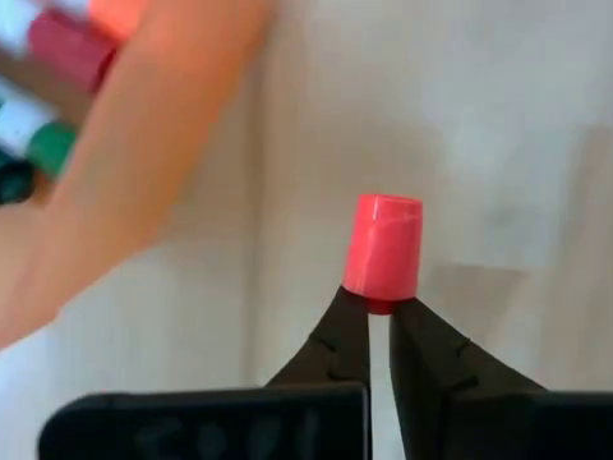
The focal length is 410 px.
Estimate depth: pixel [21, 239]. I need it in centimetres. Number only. 13.2
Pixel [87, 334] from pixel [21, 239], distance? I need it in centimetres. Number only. 4.3
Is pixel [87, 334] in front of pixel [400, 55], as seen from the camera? no
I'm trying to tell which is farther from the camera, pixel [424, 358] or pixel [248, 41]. pixel [248, 41]
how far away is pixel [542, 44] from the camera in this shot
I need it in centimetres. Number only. 11.9
